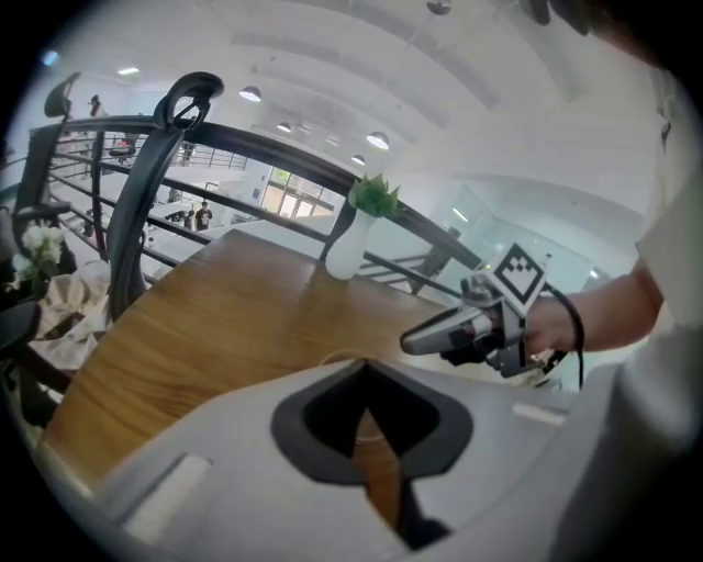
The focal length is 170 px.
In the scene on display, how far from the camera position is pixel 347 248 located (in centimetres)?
46.1

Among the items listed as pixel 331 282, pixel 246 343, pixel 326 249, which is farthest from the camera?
pixel 326 249

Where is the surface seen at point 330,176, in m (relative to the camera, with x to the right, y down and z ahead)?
(-0.099, -0.322, 0.471)

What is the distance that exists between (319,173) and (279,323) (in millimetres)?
450

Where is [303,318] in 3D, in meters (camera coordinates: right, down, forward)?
(-0.111, 0.079, 0.303)

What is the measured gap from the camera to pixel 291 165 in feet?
1.42

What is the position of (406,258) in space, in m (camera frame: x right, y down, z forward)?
(0.686, -0.294, 2.446)

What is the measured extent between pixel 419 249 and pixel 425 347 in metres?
2.44

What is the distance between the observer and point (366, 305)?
44.8 cm

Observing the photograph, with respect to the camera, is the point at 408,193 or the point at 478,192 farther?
the point at 408,193

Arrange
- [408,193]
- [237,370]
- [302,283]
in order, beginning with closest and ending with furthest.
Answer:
1. [237,370]
2. [302,283]
3. [408,193]

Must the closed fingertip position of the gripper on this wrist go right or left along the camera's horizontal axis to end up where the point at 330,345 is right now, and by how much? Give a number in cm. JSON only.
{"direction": "left", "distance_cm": 6.4}

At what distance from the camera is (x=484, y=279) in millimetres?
184

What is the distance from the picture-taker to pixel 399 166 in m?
4.70

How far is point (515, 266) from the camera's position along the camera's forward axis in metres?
0.14

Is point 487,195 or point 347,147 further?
point 347,147

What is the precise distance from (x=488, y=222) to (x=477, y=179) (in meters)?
1.97

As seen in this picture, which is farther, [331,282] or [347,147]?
[347,147]

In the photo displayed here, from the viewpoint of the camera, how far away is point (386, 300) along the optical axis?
0.53 m

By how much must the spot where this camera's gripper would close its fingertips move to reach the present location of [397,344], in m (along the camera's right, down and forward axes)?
(0.075, 0.103, 0.260)

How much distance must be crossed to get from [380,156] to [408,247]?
17.954 ft

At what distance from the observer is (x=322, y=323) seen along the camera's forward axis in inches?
12.53

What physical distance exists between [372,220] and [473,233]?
4.36 m

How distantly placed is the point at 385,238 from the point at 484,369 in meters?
2.00

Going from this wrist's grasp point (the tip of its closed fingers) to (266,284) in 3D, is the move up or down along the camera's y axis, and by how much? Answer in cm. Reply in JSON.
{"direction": "up", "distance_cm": 3.8}

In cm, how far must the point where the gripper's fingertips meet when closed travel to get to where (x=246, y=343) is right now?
20.6

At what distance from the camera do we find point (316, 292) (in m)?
0.39
